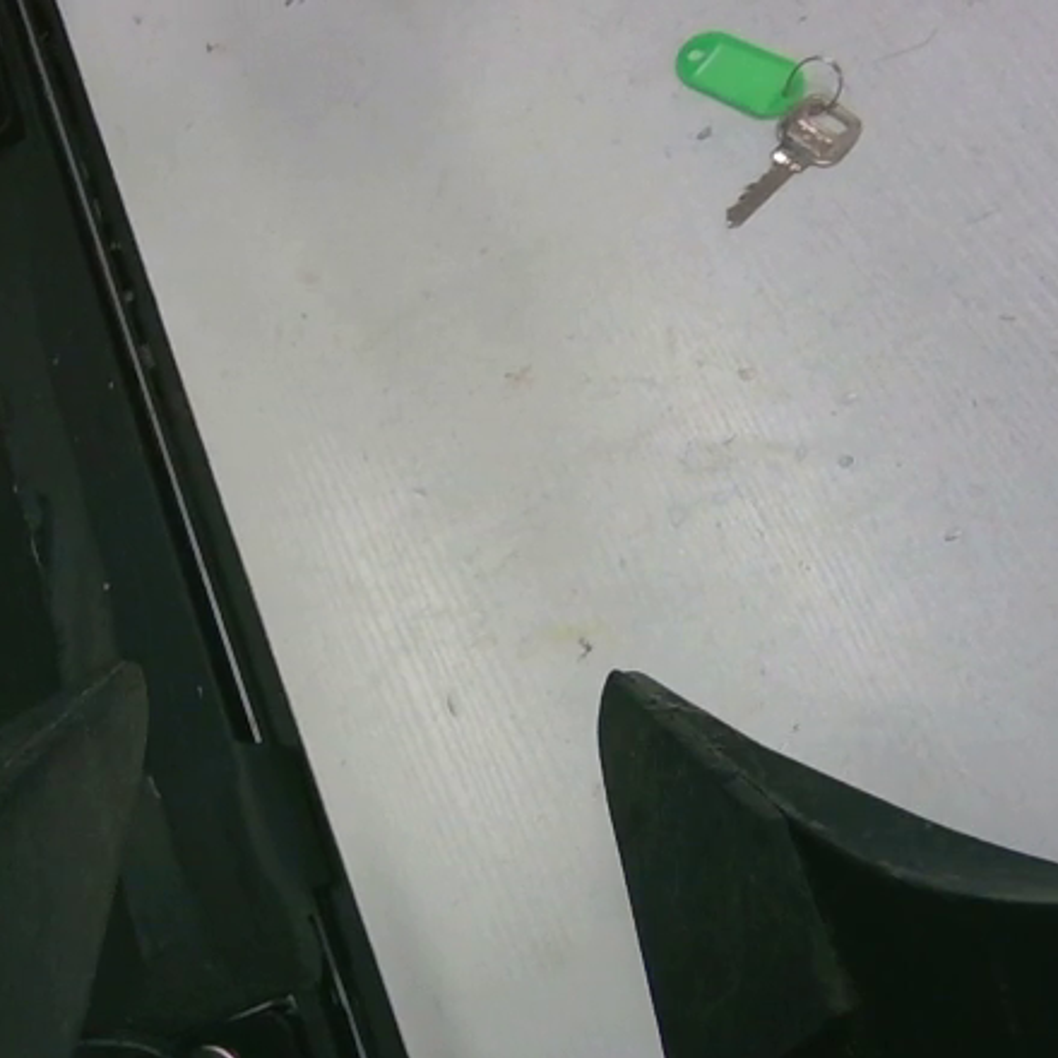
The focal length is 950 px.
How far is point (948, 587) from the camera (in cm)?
28.2
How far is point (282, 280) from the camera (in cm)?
38.9
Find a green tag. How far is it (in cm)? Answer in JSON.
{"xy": [749, 78], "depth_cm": 33.5}
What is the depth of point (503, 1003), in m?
0.302
